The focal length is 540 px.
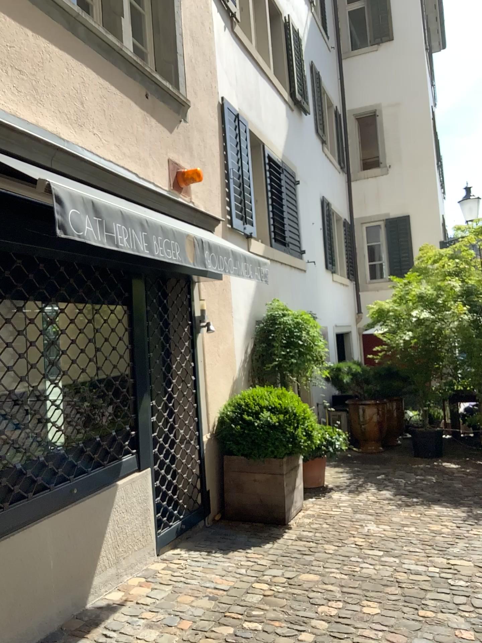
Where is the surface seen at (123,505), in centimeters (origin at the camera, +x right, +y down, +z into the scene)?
(-78, 121, 351)

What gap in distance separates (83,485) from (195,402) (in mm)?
1686

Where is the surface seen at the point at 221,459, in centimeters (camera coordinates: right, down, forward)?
(-19, 124, 475)

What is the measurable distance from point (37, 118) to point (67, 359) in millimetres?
1376

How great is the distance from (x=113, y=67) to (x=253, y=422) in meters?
2.93

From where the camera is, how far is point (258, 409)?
15.8 ft

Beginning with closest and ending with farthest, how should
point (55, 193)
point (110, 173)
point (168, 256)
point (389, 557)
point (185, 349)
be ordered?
point (55, 193), point (168, 256), point (110, 173), point (389, 557), point (185, 349)

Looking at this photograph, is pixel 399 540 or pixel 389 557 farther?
pixel 399 540

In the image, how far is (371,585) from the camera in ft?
10.7

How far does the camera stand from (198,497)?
468cm

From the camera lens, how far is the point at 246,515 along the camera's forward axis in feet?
15.5

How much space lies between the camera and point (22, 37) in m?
2.86

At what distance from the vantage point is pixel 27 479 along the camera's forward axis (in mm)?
2738

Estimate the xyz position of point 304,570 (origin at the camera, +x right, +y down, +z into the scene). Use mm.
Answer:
(410, 1661, 3551)

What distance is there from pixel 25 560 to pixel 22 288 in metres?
1.37

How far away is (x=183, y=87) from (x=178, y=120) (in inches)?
14.3

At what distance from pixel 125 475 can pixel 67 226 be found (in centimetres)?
204

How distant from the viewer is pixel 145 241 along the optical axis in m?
2.65

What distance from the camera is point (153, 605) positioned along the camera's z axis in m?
3.05

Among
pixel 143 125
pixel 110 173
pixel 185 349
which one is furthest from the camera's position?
pixel 185 349

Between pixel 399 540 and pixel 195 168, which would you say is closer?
pixel 399 540

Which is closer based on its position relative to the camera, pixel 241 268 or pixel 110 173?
pixel 110 173

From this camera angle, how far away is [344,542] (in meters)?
4.07
